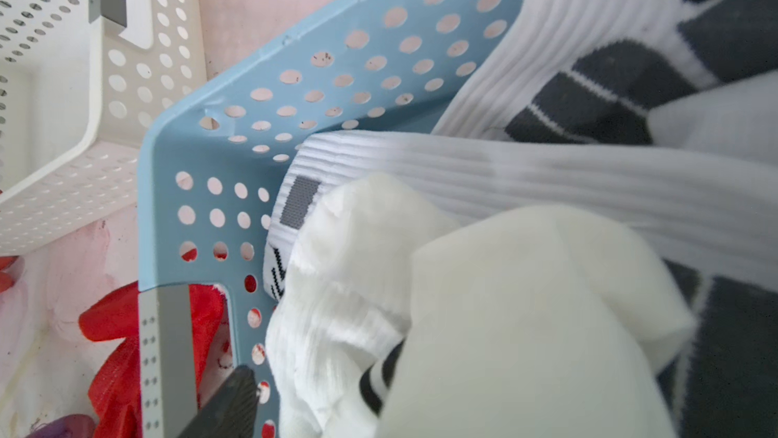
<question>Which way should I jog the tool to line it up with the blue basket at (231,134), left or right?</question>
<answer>The answer is left.</answer>
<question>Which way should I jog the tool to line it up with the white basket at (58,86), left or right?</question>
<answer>The answer is left.</answer>
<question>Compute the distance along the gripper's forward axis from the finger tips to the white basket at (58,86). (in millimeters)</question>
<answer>Looks like 293 mm.</answer>
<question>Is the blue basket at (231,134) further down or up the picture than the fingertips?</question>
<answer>The blue basket at (231,134) is further up in the picture.</answer>
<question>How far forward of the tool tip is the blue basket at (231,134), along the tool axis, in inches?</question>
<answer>3.5 in forward.</answer>
